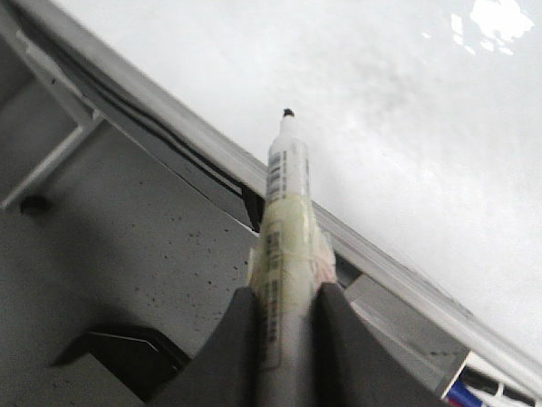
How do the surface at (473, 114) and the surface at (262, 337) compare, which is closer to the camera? The surface at (262, 337).
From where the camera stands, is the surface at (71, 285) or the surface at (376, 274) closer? The surface at (376, 274).
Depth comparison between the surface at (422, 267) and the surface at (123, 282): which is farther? The surface at (123, 282).
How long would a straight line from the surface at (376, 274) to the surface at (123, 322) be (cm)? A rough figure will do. 97cm.
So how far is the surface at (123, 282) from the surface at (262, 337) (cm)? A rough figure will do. 112cm.
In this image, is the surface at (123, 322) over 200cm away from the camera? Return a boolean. False
